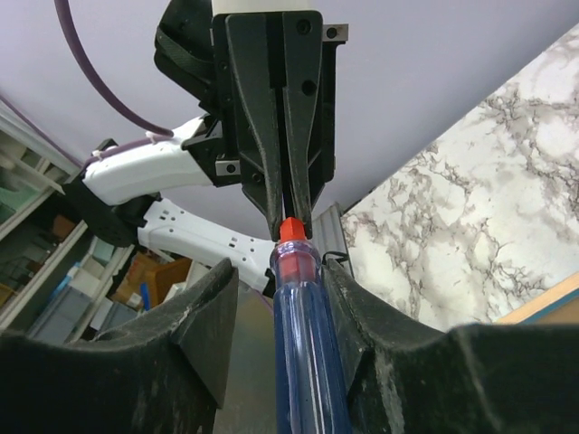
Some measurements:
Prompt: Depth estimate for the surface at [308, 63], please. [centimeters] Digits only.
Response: 18.7

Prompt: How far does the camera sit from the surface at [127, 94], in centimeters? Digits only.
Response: 64.7

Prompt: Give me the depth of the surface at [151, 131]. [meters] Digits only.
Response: 0.356

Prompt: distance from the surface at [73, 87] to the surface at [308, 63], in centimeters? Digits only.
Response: 62.6

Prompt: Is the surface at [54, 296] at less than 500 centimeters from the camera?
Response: Yes.

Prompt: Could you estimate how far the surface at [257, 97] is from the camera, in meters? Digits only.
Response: 0.183

